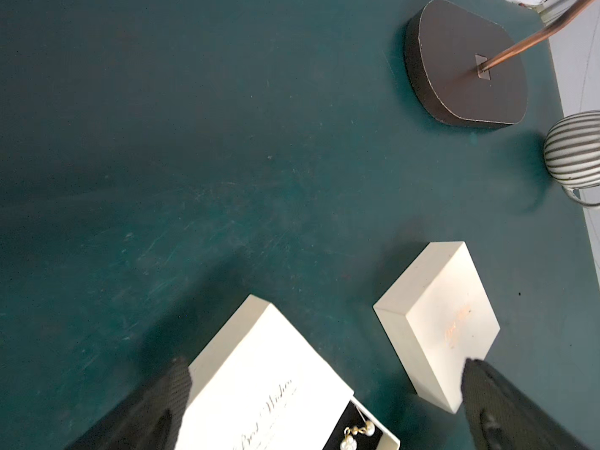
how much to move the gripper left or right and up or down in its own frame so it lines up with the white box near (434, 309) 8.0 centimetres right and 6.6 centimetres down
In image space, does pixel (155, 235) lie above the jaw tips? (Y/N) Y
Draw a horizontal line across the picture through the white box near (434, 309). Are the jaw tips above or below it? below
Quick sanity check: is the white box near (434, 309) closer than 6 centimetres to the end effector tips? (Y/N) N
